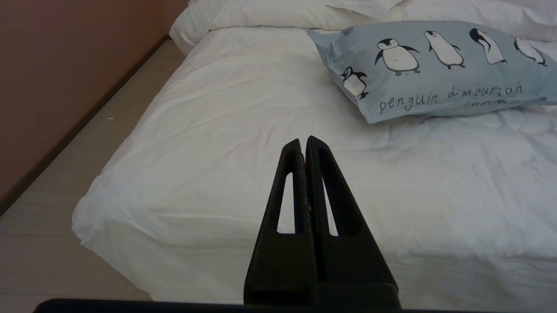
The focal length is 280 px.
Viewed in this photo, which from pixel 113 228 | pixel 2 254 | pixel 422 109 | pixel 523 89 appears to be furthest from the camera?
pixel 2 254

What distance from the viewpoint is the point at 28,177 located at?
1228mm

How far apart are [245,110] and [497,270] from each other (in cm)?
53.4

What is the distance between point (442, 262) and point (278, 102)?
1.450 feet

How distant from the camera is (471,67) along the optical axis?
560 mm

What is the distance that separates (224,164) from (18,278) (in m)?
1.011

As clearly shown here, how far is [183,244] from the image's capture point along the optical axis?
0.454m

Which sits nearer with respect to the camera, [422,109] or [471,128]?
[422,109]

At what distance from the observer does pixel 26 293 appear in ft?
3.023

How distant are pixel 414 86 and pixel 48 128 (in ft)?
5.097

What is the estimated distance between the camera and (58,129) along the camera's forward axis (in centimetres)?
137.1

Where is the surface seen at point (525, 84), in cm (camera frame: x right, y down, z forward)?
(52.8, -15.9, 58.9)

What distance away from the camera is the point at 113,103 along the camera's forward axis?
5.512 feet

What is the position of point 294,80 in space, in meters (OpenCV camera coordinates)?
(0.044, -0.208, 0.736)

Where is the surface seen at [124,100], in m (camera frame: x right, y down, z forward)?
(-0.932, -0.361, 1.705)

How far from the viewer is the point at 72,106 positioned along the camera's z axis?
4.745 feet

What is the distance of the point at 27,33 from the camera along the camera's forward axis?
1.165 m

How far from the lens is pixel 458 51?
0.581 metres

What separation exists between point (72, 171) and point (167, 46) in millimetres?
1369

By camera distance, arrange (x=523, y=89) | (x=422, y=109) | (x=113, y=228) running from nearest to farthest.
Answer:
(x=113, y=228) → (x=422, y=109) → (x=523, y=89)

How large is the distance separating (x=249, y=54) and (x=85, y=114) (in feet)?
3.940

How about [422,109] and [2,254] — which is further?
[2,254]

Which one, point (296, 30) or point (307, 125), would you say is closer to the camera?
point (307, 125)
